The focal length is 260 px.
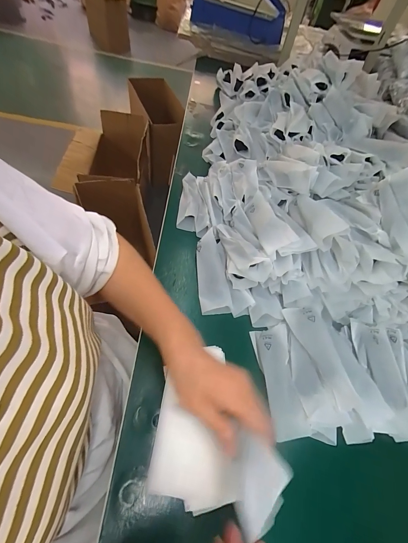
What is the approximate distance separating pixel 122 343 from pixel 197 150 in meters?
0.548

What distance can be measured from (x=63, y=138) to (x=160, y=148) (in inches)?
31.19

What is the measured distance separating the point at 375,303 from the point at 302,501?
308 mm

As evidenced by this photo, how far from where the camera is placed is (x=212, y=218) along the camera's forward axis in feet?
1.728

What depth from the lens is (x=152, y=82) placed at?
1.544m

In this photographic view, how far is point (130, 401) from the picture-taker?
0.347m

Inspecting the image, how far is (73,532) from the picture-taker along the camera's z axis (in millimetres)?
310

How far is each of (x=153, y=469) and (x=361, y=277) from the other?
0.377m

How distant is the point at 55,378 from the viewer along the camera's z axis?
0.722 feet

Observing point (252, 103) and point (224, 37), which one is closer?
point (252, 103)

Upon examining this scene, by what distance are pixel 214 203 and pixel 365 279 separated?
1.013 feet

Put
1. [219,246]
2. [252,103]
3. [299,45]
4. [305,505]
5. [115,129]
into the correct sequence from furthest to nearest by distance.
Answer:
[115,129], [299,45], [252,103], [219,246], [305,505]

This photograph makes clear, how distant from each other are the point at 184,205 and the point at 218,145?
9.52 inches

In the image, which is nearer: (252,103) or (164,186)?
(252,103)

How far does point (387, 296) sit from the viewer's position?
418 mm

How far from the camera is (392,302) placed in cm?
41.8

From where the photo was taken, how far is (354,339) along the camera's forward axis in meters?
0.406

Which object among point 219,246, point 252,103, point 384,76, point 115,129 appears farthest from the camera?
point 115,129

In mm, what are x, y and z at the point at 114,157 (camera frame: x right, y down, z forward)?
(-470, -600, 1383)

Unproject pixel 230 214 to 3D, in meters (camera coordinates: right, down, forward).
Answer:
(0.055, -0.115, 0.516)

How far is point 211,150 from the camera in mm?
662

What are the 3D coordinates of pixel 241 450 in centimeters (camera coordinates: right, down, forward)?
(3.4, 16.4, 23.3)

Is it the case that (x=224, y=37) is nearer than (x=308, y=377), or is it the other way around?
(x=308, y=377)
